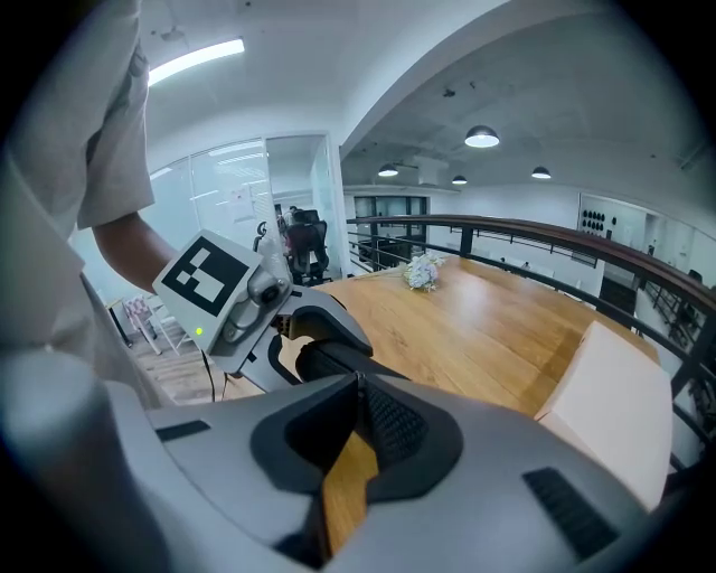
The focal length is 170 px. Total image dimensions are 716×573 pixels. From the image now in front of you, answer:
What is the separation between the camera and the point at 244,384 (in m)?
0.243

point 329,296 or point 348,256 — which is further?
point 348,256

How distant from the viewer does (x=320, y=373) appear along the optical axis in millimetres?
144

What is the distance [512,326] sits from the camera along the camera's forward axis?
316 mm

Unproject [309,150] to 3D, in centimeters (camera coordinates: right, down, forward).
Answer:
(-85.0, -229.8, 223.4)

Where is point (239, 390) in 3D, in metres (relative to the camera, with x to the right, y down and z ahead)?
(-0.213, 0.175, 0.233)

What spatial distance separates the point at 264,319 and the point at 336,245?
8.628 ft

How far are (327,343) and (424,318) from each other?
0.958 ft

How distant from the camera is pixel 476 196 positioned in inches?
179.74

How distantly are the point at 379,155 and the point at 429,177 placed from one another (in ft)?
5.247

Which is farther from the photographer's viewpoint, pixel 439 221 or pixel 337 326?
pixel 439 221

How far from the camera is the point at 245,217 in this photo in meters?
2.029

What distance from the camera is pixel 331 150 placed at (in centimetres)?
204.3

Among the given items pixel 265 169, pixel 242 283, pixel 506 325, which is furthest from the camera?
pixel 265 169

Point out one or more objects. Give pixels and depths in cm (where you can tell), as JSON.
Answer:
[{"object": "case", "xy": [328, 356], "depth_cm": 14.9}, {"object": "white box", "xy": [610, 392]}, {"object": "railing", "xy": [538, 235]}]

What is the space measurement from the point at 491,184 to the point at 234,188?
21.186ft

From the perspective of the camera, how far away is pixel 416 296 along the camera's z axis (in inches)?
19.50

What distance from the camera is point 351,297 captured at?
52.5 centimetres
